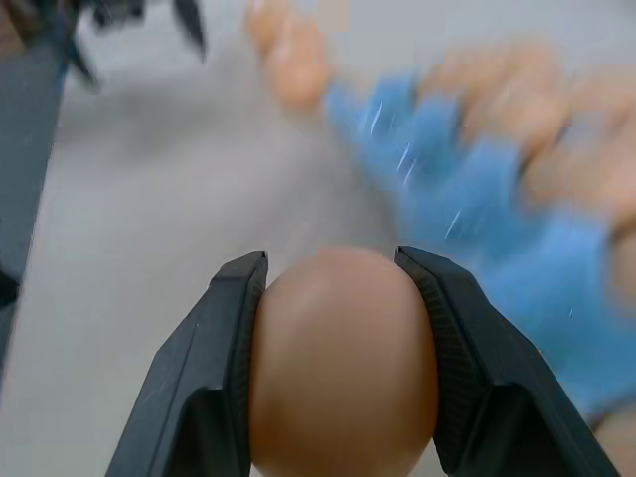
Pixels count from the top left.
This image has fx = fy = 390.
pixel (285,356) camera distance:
67 millimetres
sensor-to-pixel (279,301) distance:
74 millimetres
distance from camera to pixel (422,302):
77 millimetres
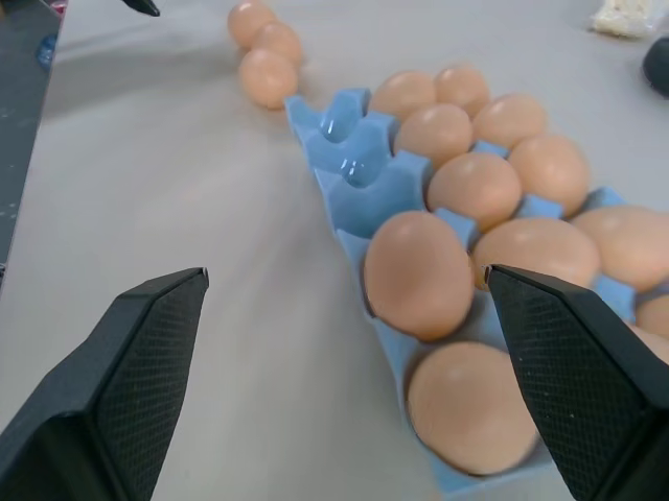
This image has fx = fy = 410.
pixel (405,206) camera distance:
211 millimetres
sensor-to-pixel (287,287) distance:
202 millimetres
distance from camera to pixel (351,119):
272 millimetres
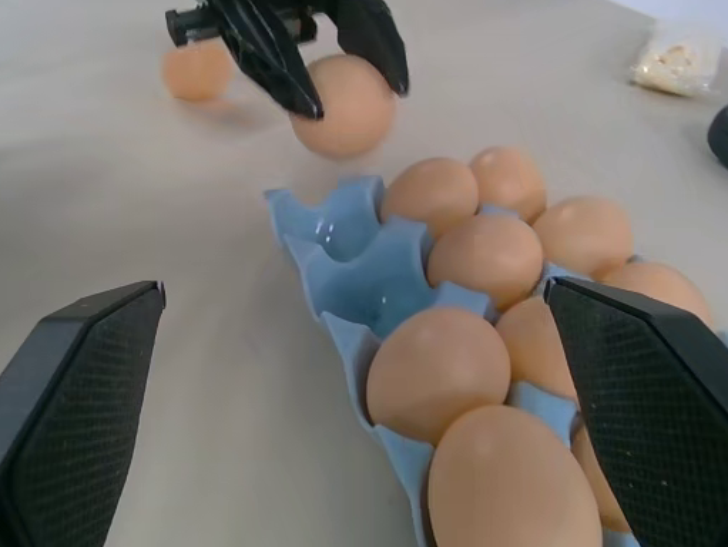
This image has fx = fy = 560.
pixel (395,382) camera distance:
176 millimetres
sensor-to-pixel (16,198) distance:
273 millimetres
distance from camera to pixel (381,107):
237 millimetres
